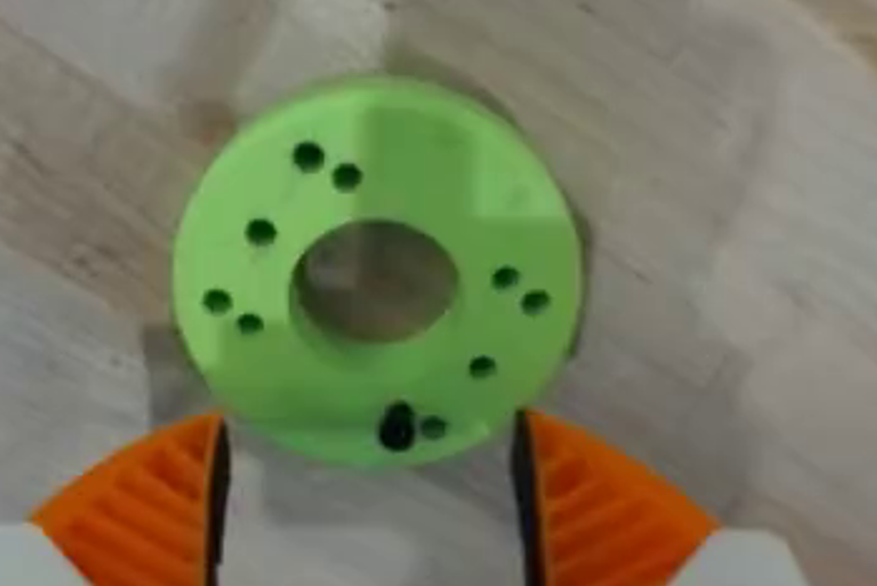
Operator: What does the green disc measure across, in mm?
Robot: About 85mm.
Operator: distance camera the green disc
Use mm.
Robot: About 182mm.
